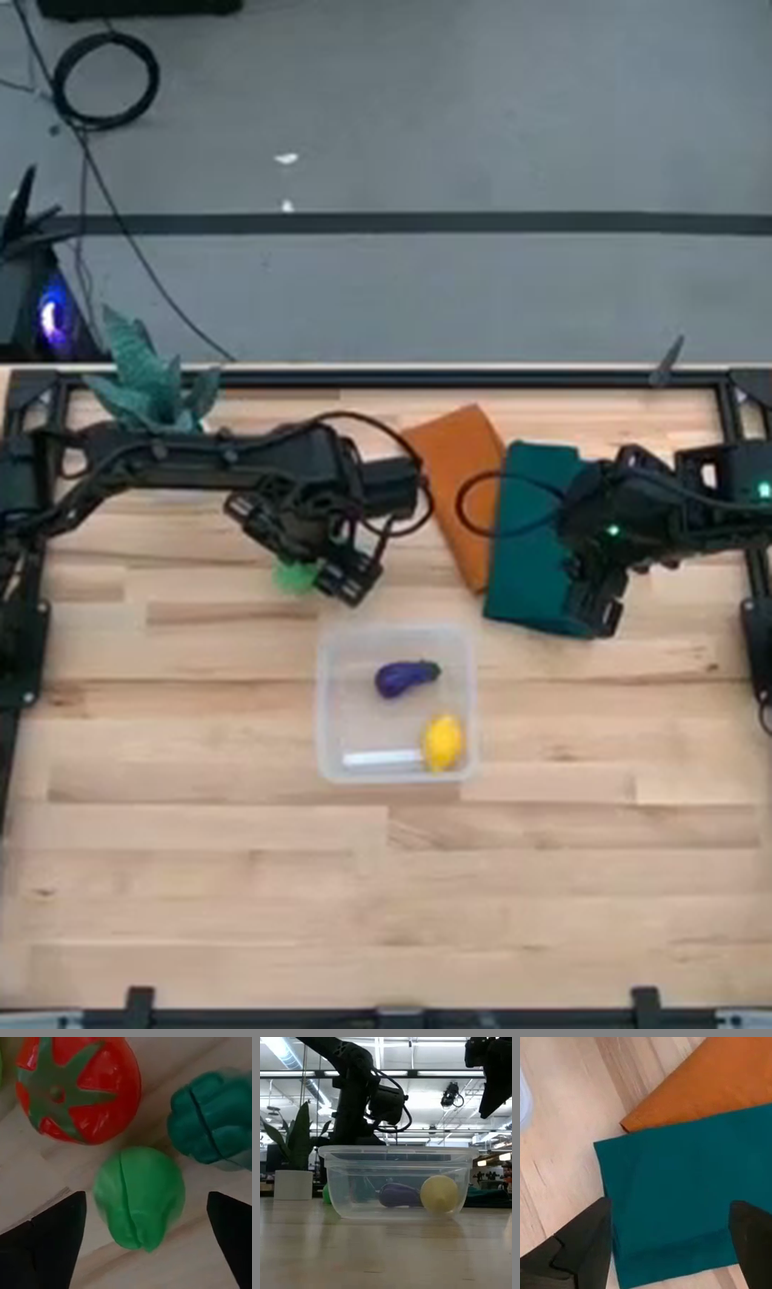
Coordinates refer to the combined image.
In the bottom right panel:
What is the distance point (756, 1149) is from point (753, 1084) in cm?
6.7

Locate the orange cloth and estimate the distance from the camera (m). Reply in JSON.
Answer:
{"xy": [745, 1059], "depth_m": 0.300}

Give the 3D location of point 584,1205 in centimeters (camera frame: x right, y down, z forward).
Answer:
(-5.7, 3.9, 27.8)

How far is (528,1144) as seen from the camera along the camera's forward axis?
0.28m

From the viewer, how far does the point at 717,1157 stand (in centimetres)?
27.5

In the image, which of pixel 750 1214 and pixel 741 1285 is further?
pixel 741 1285

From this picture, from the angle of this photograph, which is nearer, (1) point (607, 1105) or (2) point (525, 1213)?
(2) point (525, 1213)

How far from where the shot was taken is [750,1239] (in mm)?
93

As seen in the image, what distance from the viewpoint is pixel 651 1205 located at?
259 millimetres

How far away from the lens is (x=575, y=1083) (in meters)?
0.29

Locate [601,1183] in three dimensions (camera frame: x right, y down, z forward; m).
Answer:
(-0.041, 0.020, 0.282)

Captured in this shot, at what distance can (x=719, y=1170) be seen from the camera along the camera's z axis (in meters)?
0.27

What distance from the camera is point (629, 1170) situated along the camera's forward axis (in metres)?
0.26

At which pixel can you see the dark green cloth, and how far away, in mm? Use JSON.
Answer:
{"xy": [735, 1185], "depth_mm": 274}

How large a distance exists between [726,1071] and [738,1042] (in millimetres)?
34

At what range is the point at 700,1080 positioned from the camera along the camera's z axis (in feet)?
0.96

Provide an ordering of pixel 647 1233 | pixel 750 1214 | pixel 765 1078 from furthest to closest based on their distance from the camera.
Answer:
pixel 765 1078
pixel 647 1233
pixel 750 1214

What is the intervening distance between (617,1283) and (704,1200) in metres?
0.11
